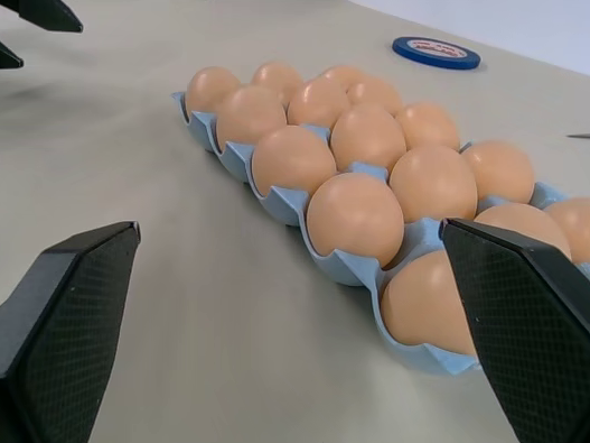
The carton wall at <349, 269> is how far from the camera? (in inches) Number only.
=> 7.5
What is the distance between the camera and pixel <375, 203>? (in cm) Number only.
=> 19.6
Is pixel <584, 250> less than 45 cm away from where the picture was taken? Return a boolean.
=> True
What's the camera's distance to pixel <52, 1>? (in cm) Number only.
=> 32.0
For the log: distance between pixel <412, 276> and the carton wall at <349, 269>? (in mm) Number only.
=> 26
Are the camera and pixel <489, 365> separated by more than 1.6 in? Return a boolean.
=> True
